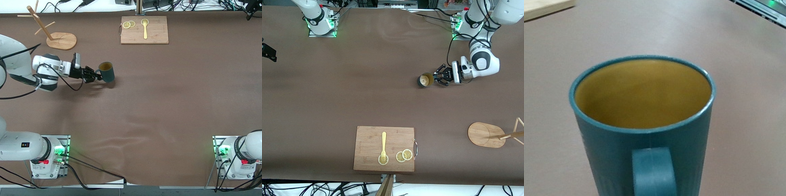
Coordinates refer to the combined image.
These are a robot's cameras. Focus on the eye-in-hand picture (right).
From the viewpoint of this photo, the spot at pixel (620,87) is 17 cm away.
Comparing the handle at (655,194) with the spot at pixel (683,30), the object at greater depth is the spot at pixel (683,30).
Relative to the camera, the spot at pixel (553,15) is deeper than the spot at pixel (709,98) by 35 cm.
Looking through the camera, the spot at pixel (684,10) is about 87 cm away.
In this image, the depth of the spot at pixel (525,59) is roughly 36 cm.
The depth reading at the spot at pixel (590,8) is 59 cm.
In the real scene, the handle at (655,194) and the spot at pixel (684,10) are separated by 84 cm, point to point.
